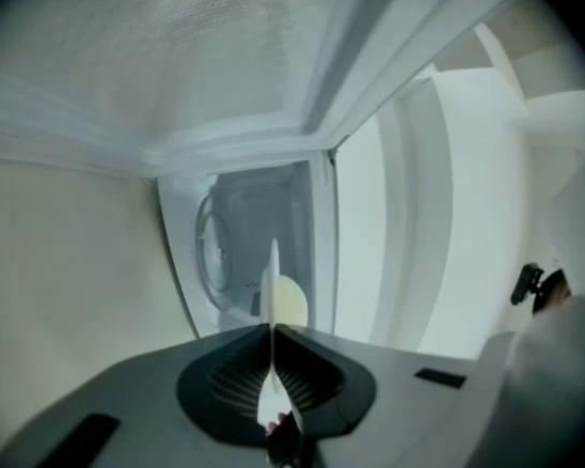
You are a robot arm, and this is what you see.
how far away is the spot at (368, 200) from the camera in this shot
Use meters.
0.531 meters
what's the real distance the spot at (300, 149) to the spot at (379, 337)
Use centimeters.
88.4 centimeters
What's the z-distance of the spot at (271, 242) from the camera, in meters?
0.465 meters
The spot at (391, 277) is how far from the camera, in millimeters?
602 millimeters
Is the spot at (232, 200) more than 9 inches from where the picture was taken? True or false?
true
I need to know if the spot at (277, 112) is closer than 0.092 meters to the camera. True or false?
false
